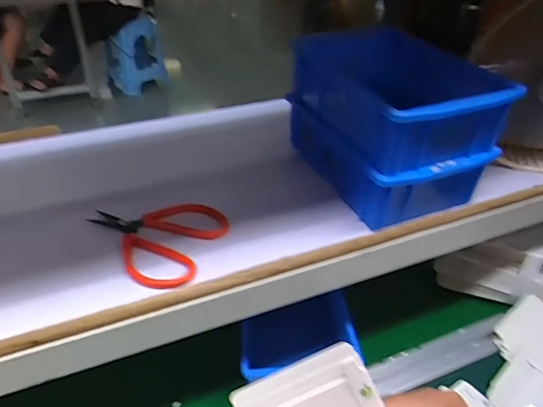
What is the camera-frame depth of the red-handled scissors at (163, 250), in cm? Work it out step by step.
Opposite edges: (85, 220), (218, 211)
Physical size across the view ~ 12.1 cm
Apparent size = sqrt((218 - 85)**2 + (220 - 211)**2) = 133 px
Focal length ~ 440 px
Distance = focal length * physical size / apparent size = 440 * 12.1 / 133 = 40.0 cm
